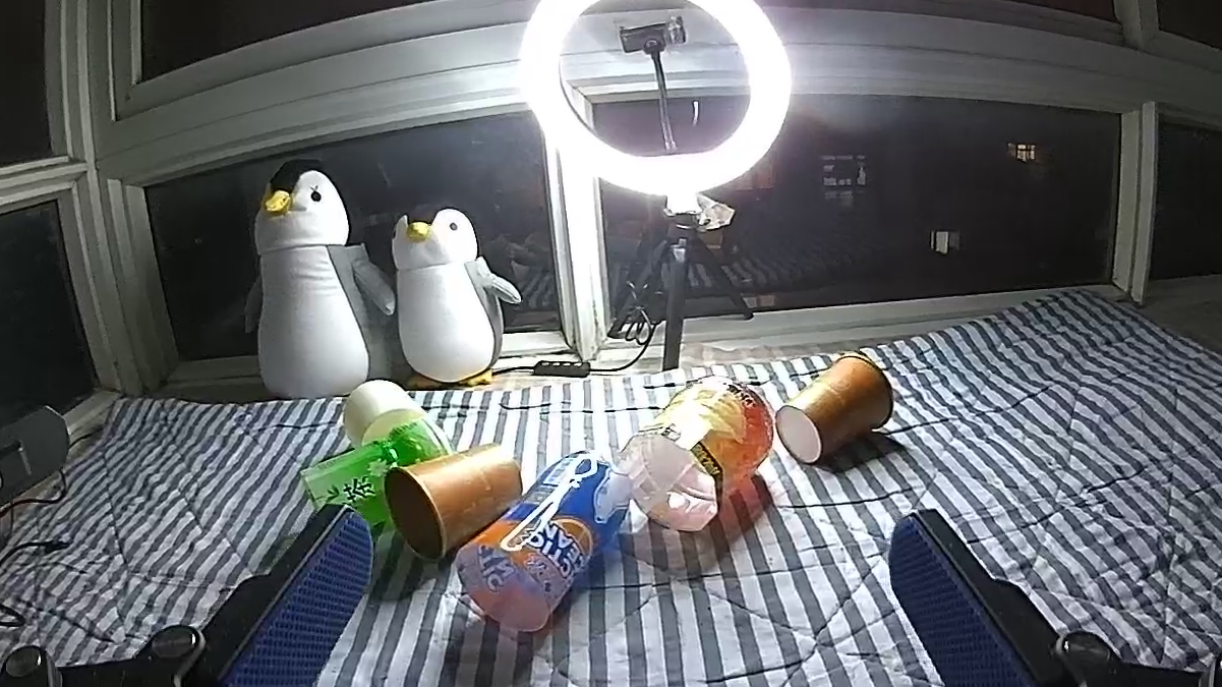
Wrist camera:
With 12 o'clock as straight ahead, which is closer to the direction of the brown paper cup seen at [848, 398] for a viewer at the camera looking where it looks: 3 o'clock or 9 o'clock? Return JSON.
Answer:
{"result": "3 o'clock"}
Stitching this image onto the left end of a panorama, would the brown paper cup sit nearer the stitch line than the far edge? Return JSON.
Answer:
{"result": "yes"}
